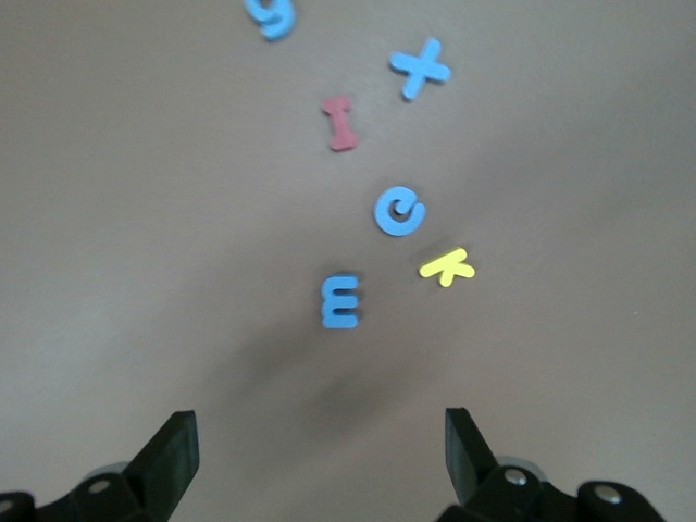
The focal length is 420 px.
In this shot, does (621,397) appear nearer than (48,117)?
No

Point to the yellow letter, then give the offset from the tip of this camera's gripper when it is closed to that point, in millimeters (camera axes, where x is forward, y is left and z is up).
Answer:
(447, 266), offset (121, -77, 57)

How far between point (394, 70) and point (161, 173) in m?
0.166

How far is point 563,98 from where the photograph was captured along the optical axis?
27.2 centimetres

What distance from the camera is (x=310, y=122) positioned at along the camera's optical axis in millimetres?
272

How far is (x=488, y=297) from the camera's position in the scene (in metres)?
0.296

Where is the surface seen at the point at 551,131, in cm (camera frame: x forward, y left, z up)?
(27.6, -13.3, 8.7)

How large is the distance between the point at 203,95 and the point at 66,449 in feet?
0.912

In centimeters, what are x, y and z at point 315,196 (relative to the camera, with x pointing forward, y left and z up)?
(28.1, 2.3, 4.4)

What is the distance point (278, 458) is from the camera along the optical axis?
31.6 centimetres

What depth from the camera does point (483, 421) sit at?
314mm

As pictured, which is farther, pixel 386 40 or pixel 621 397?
pixel 621 397

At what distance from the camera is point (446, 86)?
270 millimetres

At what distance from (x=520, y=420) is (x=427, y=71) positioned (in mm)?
257

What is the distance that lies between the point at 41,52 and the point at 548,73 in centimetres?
32.1

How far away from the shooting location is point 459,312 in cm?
29.8

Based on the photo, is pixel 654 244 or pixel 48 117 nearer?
pixel 48 117

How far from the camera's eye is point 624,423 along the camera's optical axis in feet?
1.037
